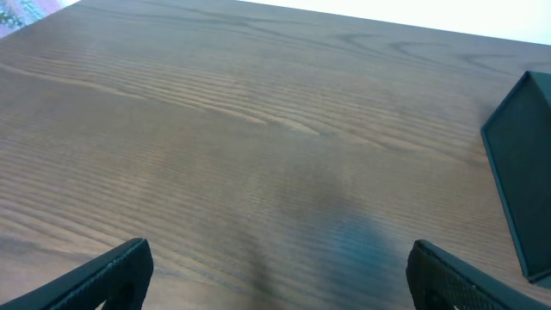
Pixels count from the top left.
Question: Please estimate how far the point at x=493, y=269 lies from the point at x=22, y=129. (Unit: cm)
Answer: The direct distance between the point at x=493, y=269 and the point at x=22, y=129 works out to 47.4cm.

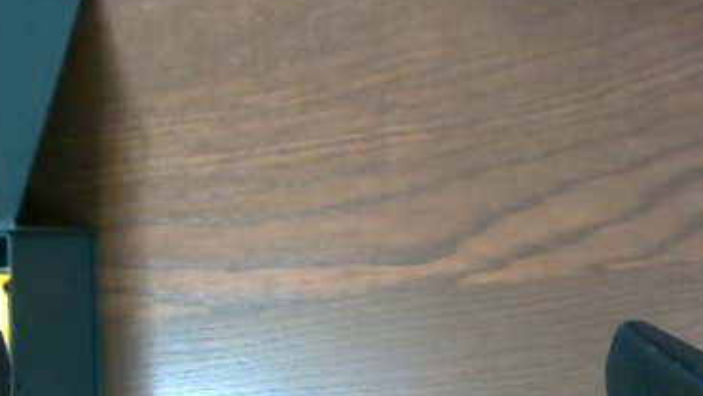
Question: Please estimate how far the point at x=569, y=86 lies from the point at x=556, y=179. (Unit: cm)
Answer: The direct distance between the point at x=569, y=86 and the point at x=556, y=179 works out to 5.1cm.

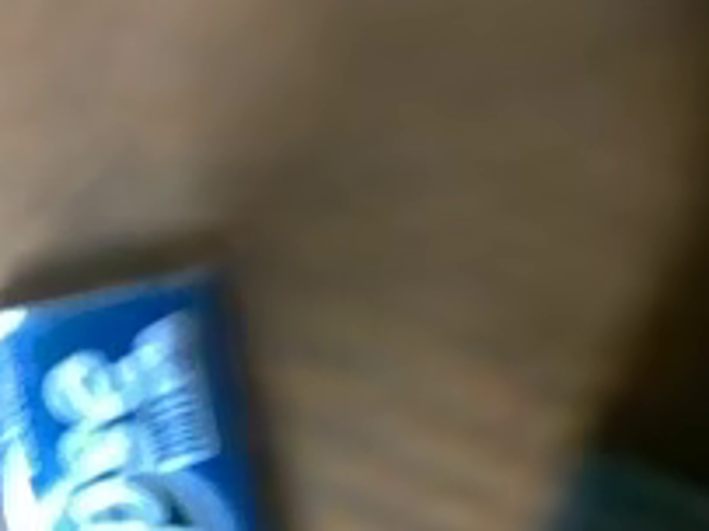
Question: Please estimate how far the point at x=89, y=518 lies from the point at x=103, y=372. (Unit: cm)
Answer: The direct distance between the point at x=89, y=518 and the point at x=103, y=372 works out to 2.3cm.

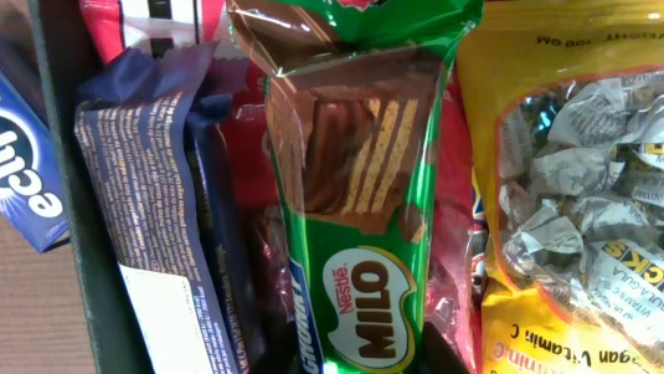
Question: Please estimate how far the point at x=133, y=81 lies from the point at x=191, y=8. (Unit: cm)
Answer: The direct distance between the point at x=133, y=81 and the point at x=191, y=8 works out to 2.3cm.

